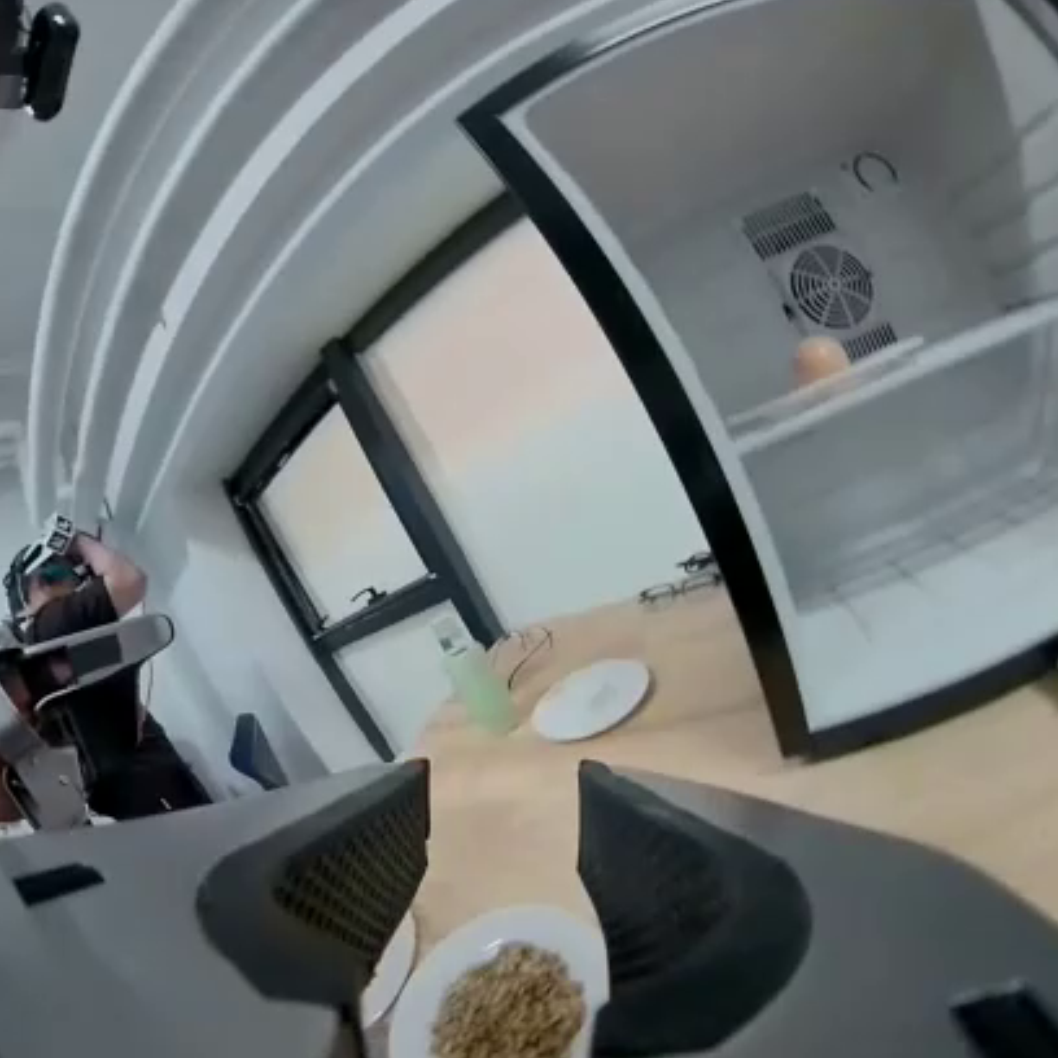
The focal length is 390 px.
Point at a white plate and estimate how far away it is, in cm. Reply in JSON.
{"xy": [597, 696], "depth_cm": 45.3}
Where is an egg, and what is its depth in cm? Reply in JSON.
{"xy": [823, 356], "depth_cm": 20.3}
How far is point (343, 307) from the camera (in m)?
0.999
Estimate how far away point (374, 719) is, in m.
1.780
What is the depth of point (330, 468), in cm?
136.0
